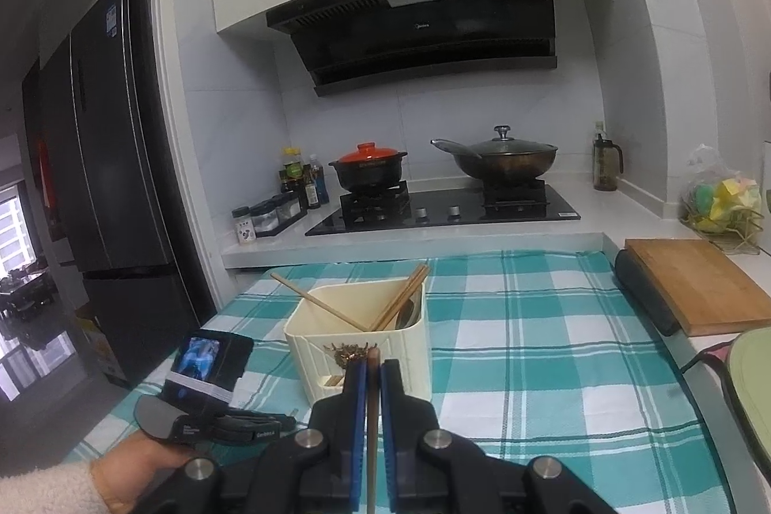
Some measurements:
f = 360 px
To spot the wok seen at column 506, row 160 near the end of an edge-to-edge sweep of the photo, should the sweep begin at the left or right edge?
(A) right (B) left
(B)
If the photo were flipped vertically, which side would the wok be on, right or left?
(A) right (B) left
(A)
